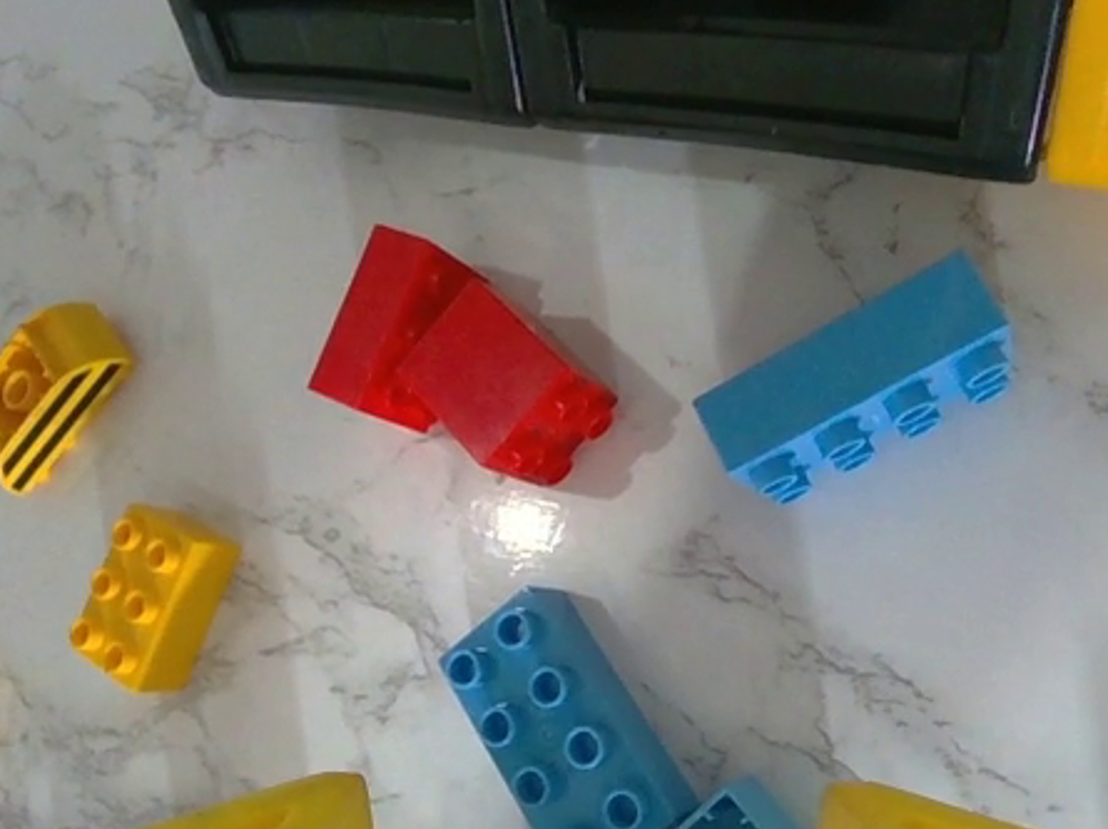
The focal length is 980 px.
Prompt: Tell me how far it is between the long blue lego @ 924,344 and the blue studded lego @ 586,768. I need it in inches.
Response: 4.5 inches

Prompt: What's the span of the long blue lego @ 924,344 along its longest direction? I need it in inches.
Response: 2.5 inches

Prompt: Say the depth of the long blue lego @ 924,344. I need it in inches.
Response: 7.7 inches

